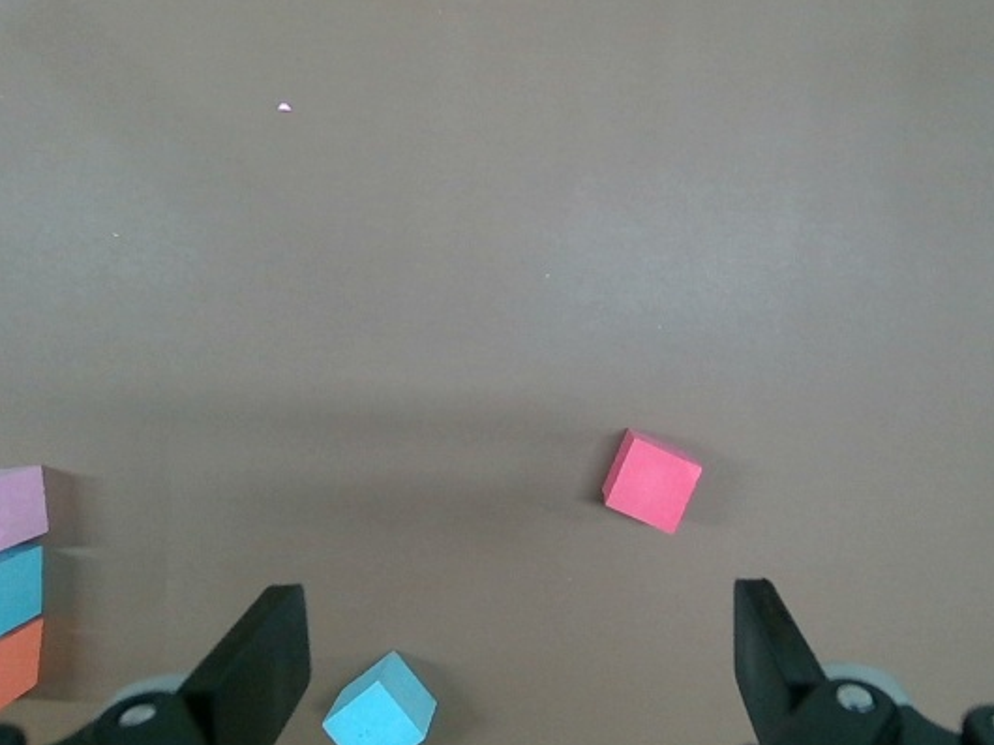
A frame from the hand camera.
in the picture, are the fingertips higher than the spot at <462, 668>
yes
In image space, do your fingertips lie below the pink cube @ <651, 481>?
yes
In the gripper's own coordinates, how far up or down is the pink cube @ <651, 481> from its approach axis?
down 4.3 inches
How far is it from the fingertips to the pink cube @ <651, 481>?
roughly 16.6 inches
